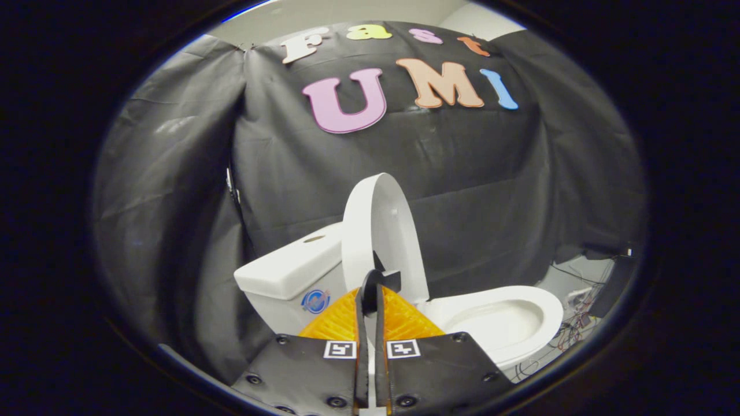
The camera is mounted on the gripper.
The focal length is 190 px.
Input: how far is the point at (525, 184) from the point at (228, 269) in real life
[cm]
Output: 132
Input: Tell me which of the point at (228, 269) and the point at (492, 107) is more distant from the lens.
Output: point at (492, 107)
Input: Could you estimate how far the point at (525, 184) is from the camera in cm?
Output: 71
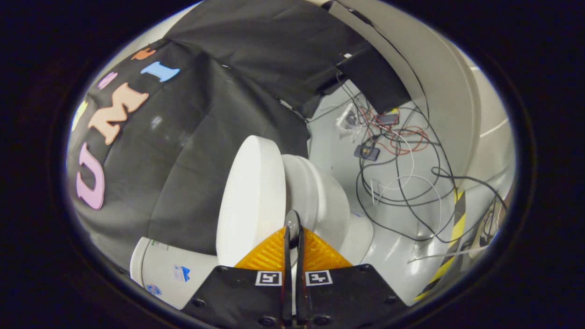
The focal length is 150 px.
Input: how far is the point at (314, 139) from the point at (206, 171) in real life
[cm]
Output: 70
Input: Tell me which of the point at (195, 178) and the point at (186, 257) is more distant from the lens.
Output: point at (195, 178)
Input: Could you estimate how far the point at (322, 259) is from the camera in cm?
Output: 8
